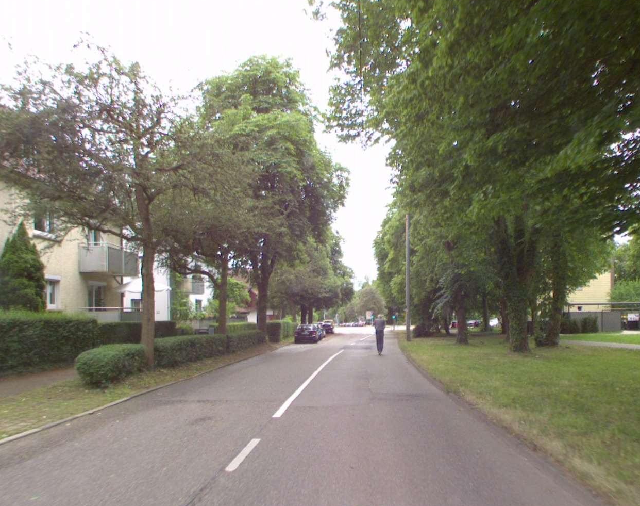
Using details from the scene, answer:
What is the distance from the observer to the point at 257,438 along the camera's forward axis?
6492 millimetres

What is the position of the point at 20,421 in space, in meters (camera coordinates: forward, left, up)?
(7.84, 4.67, -2.63)

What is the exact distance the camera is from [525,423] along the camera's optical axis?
622cm

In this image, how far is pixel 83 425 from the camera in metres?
7.78

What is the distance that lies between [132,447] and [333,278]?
53.9 m

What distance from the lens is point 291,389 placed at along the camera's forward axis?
37.2 ft

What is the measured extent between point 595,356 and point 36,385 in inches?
713

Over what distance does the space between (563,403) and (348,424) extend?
12.7ft

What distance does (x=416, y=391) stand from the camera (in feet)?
35.5

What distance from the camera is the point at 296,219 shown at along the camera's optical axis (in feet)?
96.9

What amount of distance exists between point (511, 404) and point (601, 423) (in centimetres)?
174

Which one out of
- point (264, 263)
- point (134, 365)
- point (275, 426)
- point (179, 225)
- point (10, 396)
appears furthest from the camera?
point (264, 263)

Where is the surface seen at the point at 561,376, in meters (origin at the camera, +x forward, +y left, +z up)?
(11.99, -6.12, -3.06)

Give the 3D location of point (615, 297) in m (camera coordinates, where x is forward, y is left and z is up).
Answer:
(54.00, -33.10, -4.98)

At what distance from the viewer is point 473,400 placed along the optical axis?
859cm

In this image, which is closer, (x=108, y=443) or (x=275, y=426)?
(x=108, y=443)

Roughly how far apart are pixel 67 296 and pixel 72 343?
6379mm

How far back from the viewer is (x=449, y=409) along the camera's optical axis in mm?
8416

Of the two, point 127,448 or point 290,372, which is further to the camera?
point 290,372

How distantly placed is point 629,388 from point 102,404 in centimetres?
1061

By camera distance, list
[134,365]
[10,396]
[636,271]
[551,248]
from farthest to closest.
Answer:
1. [636,271]
2. [551,248]
3. [134,365]
4. [10,396]

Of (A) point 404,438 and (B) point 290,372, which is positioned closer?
(A) point 404,438

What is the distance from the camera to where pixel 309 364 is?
714 inches
